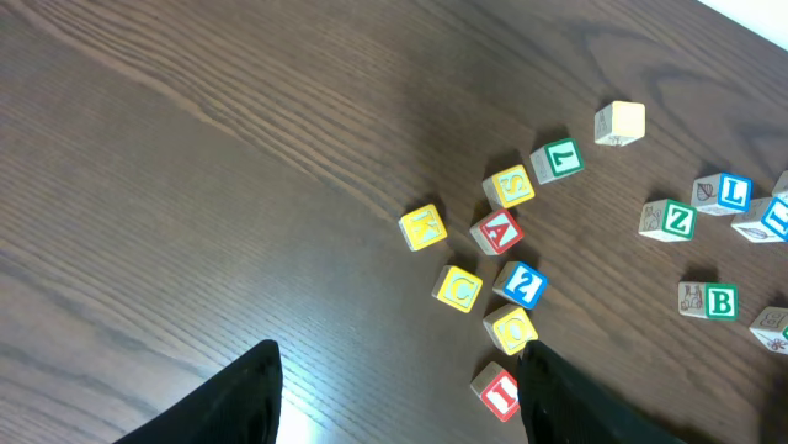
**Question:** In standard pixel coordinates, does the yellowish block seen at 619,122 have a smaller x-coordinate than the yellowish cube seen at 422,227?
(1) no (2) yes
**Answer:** 1

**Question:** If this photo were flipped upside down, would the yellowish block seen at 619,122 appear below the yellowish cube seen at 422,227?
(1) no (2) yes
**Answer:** 2

